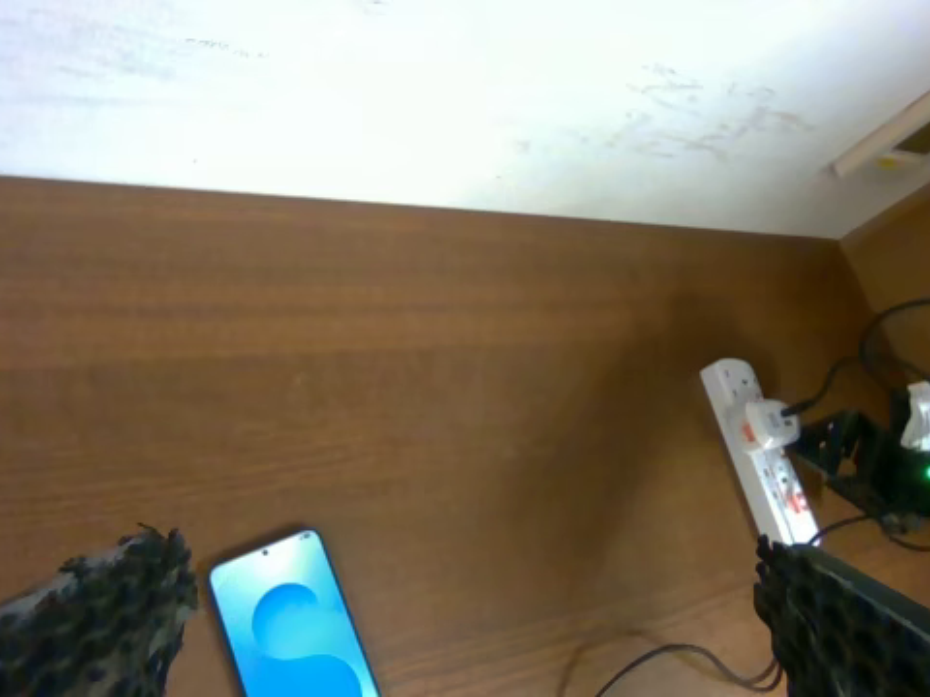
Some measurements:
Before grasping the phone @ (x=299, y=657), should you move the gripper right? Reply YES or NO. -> NO.
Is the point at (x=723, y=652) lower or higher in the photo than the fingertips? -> Lower.
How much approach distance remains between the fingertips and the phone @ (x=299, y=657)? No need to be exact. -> 20 centimetres.
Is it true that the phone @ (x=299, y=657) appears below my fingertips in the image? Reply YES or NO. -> YES.
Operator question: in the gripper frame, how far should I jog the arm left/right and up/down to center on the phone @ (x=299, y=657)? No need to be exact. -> Left 12 centimetres / down 27 centimetres.
